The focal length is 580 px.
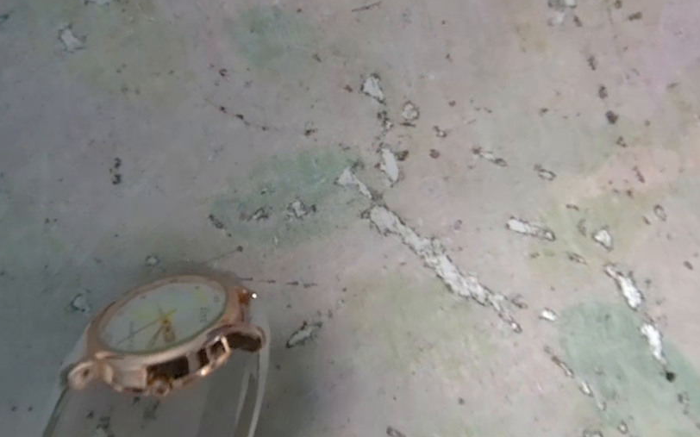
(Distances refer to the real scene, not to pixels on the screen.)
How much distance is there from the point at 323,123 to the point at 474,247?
4.2cm

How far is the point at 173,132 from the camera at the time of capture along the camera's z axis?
12.1cm

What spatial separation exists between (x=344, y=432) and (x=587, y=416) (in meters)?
0.06

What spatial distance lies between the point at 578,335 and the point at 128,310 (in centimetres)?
9.7

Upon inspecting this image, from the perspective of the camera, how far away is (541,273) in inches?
5.21

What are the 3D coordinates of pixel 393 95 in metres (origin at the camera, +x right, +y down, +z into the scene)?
(0.009, -0.025, 0.125)

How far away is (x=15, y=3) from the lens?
0.379ft

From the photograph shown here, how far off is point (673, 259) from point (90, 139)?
0.13 meters

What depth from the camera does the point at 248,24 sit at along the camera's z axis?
0.12 meters

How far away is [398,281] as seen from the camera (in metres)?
0.13

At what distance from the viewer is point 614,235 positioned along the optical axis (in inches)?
5.24

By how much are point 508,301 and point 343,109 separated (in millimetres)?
54

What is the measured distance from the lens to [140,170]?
0.12m

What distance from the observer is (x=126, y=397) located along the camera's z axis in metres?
0.13

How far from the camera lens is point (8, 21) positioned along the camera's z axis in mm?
116

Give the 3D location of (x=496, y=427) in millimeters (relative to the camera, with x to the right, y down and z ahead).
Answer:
(32, 43, 135)

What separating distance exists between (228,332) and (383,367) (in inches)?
1.42

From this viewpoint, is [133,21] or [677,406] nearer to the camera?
[133,21]

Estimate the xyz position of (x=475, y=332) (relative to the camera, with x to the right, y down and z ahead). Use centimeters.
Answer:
(2.7, 2.3, 13.2)
